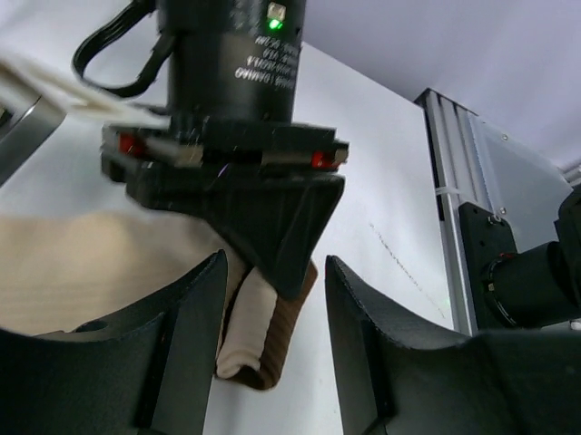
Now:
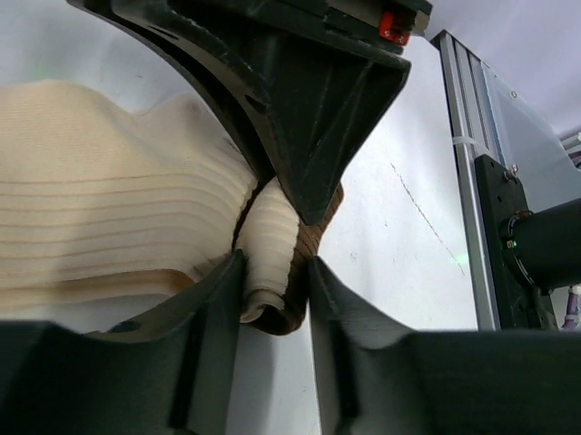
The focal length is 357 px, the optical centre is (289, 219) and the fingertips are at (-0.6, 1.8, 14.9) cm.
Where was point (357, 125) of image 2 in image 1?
[314, 221]
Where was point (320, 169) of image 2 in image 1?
[290, 257]
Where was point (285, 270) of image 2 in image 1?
[261, 338]
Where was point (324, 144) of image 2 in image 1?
[288, 240]
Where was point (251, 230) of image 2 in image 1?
[236, 307]
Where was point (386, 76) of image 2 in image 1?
[327, 189]
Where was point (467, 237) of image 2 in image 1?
[449, 283]
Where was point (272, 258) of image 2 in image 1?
[249, 327]
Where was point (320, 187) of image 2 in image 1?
[292, 269]
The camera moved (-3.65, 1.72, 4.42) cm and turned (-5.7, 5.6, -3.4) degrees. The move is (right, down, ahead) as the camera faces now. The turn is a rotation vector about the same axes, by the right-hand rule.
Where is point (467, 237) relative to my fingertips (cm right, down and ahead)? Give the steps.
Same point in image 1: (449, 283)
Lens distortion: small
With the camera's turn undone = (449, 283) rotated by (5.7, -5.6, 3.4) degrees = (404, 253)
Shift in x = 404 − 467 = -63 px
Pixels from centre = 404 − 289 = 115 px
Depth = (focal length × move right − pixels from centre × move ahead) ÷ shift = (357 × (-3.65) − 115 × 4.42) ÷ (-63) = (-1303.05 − 508.3) ÷ (-63) = -1811.35 ÷ (-63) = 28.8 cm
Right of the camera ≈ 14.6 cm
Down from the camera ≈ 1.5 cm
From the fingertips = (right, down, depth) − fingertips = (14.6, 1.5, 28.8) − (-0.6, 1.8, 14.9) = (15.2, -0.3, 13.9) cm
Would closing now pinch that exact spot? no
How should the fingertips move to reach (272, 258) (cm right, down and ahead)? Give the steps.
Same point in image 1: (249, 327)
Lens distortion: small
With the camera's turn undone = (249, 327) rotated by (5.7, -5.6, 3.4) degrees = (209, 287)
Shift in x = 209 − 272 = -63 px
Pixels from centre = 209 − 289 = -80 px
Depth = (focal length × move right − pixels from centre × move ahead) ÷ shift = (357 × (-3.65) − (-80) × 4.42) ÷ (-63) = (-1303.05 − (-353.6)) ÷ (-63) = -949.45 ÷ (-63) = 15.1 cm
Right of the camera = (x − centre x) × depth ÷ focal length = (272 − 289) × 15.1 ÷ 357 = -0.7 cm
Down from the camera = (y − centre y) × depth ÷ focal length = (258 − 219) × 15.1 ÷ 357 = 1.6 cm
From the fingertips = (right, down, depth) − fingertips = (-0.7, 1.6, 15.1) − (-0.6, 1.8, 14.9) = (-0.1, -0.2, 0.2) cm
Would closing now pinch that exact spot? yes
